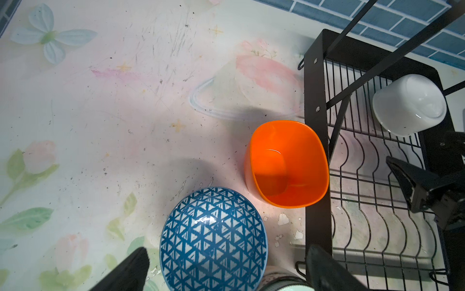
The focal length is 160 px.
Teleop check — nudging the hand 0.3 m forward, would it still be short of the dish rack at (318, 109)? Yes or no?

no

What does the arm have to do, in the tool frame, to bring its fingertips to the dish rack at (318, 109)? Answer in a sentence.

The fingertips will meet the dish rack at (318, 109) after a gripper-frame move of 0.151 m right, 0.030 m up and 0.212 m forward.

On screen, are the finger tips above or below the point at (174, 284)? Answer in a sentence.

The finger tips appear above the point at (174, 284) in the image.

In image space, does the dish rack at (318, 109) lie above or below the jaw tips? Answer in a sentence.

In the photo, the dish rack at (318, 109) is above the jaw tips.

